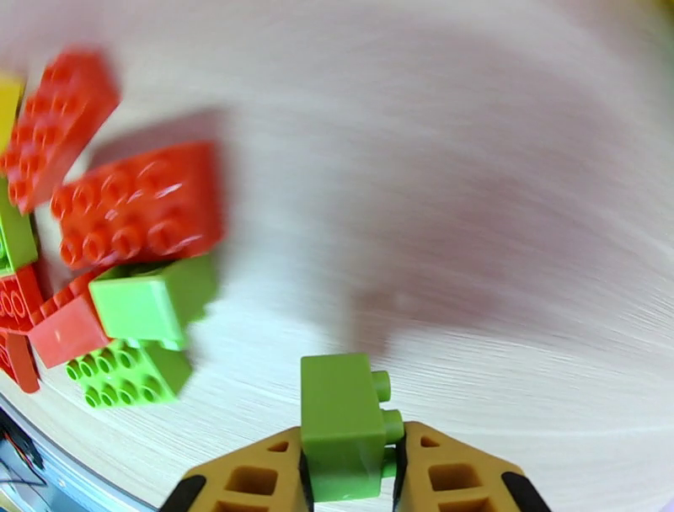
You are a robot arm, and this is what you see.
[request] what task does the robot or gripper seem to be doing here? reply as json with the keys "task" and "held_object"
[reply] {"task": "picking up or moving toy building bricks", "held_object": "green toy brick"}
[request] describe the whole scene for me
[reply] a gripper with yellowish-orange fingers is holding a green toy brick above a pale, whitish surface. on the left there's a loose pile of red and green bricks, with a bit of yellow at the edge. a soft shadow falls across the mostly empty surface on the right.
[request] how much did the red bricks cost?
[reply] can't tell from the photo
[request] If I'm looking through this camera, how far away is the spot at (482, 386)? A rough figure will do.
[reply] The depth is 5 inches.
